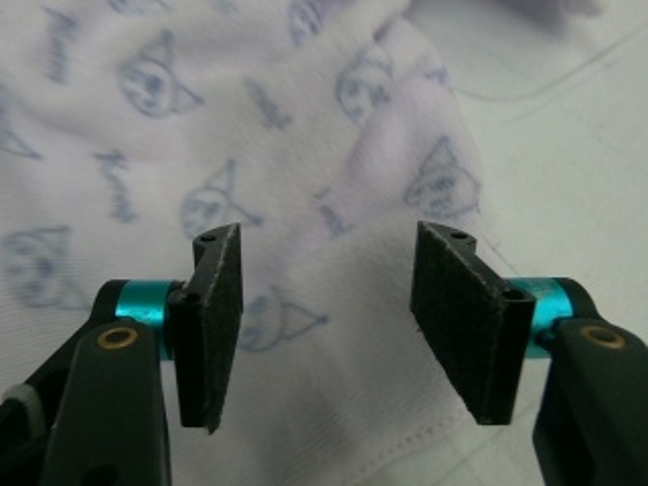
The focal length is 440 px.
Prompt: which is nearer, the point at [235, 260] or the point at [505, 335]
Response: the point at [505, 335]

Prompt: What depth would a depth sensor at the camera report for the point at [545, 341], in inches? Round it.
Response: 3 in

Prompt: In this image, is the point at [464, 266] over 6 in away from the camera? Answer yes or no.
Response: no

